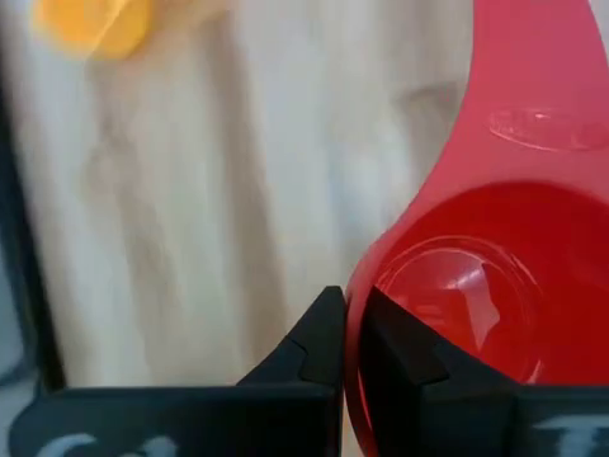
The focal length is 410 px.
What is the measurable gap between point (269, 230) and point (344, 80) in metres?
0.106

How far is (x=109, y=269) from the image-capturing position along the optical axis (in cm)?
33.1

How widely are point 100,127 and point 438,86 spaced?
255 mm

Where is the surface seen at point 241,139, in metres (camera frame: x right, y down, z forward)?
(-0.043, -0.061, 0.280)

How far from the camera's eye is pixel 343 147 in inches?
10.02

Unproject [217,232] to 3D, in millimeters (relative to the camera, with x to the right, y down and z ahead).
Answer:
(-61, 3, 291)

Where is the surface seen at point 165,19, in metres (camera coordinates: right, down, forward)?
(-0.100, -0.150, 0.297)

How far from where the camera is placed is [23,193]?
0.357 m

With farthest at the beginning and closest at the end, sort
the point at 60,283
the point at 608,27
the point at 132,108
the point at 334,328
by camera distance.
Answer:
the point at 60,283 → the point at 132,108 → the point at 608,27 → the point at 334,328

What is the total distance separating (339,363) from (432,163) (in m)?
0.191

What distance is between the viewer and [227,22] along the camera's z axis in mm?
279

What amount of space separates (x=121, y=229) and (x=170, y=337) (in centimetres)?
9.3

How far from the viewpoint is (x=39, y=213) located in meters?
0.357

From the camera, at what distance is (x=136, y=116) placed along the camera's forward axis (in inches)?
12.29

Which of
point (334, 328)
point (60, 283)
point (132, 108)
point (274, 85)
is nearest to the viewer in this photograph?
point (334, 328)

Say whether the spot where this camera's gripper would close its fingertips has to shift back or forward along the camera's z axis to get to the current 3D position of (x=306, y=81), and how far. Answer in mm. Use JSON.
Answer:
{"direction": "forward", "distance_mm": 152}

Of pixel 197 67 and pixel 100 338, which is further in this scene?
pixel 100 338

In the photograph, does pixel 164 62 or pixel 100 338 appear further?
pixel 100 338

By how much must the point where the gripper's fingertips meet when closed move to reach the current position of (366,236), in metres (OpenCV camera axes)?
(0.026, -0.015, 0.143)

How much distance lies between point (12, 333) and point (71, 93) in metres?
0.212

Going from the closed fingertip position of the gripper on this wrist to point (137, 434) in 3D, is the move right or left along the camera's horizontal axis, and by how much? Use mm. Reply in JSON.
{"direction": "left", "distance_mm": 27}

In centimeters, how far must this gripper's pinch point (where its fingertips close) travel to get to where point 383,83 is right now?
17.4

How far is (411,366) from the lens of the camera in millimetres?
64

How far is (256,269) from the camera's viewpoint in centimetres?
28.1

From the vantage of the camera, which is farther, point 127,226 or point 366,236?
point 127,226

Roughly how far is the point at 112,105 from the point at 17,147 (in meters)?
0.111

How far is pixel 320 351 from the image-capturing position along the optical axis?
0.069 meters
